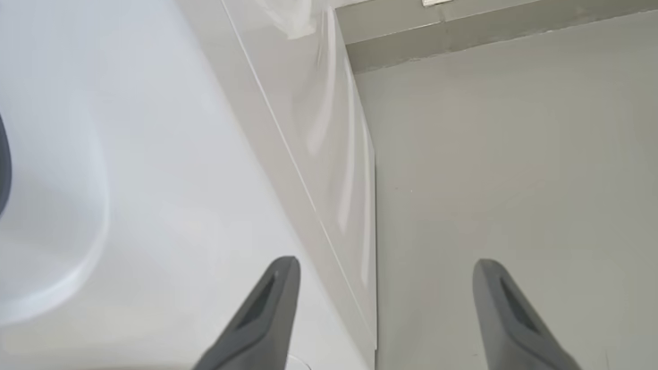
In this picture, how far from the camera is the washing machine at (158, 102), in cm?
Relative to the camera, the washing machine at (158, 102) sits at a depth of 22.7 cm.

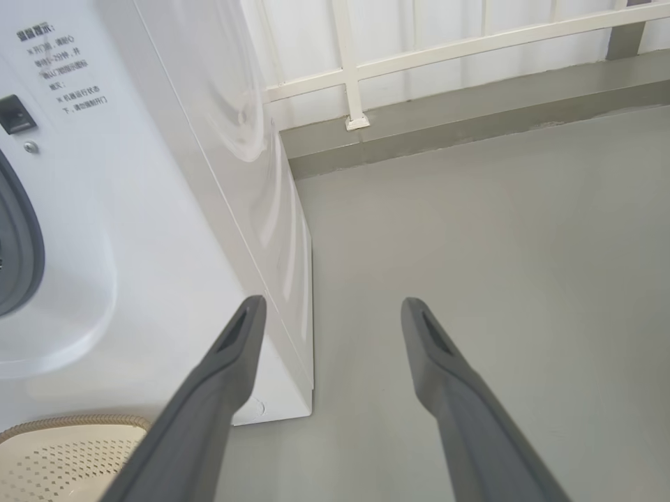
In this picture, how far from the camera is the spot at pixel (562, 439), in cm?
Relative to the camera, the spot at pixel (562, 439) sits at a depth of 38.0 cm.

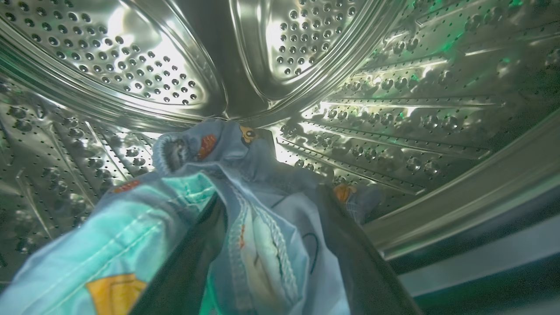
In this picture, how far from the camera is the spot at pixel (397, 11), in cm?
Relative to the camera, the spot at pixel (397, 11) sits at a depth of 25.6 cm.

